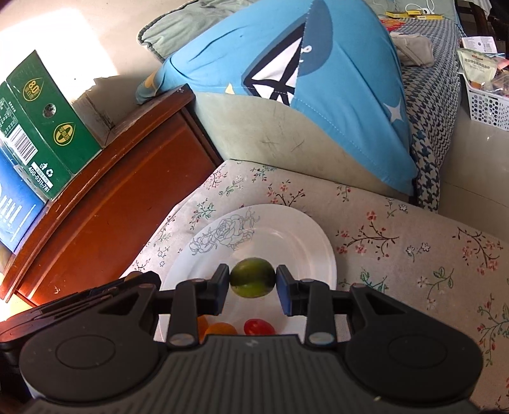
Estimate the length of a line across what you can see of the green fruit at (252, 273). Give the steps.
Real size ≈ 2.5 cm
Edge pixels: (252, 257), (252, 298)
Apparent size = 298 − 257 = 41 px
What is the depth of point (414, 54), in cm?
28.4
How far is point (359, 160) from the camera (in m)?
0.206
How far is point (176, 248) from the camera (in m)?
0.329
